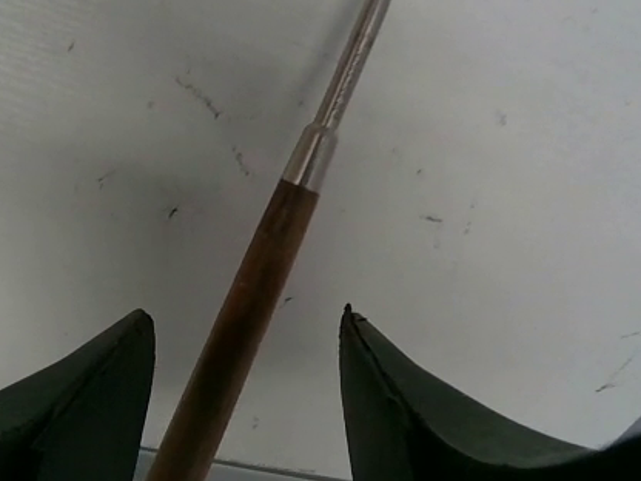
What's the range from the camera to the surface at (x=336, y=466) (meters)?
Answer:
0.260 m
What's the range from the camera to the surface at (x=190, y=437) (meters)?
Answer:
0.145 m
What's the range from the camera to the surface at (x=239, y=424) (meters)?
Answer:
0.233 m
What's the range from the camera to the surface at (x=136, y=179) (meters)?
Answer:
0.170 m
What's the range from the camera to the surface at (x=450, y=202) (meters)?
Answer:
0.195 m
